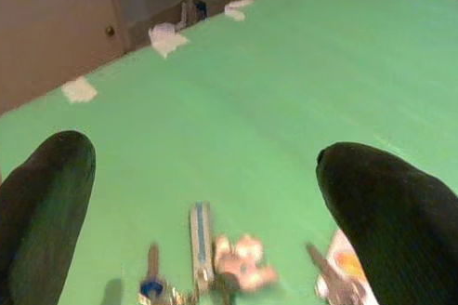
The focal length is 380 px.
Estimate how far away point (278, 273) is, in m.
0.27
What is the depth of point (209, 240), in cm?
28.5
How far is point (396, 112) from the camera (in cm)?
37.3
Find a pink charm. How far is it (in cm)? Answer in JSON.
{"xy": [239, 260], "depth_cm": 25.7}
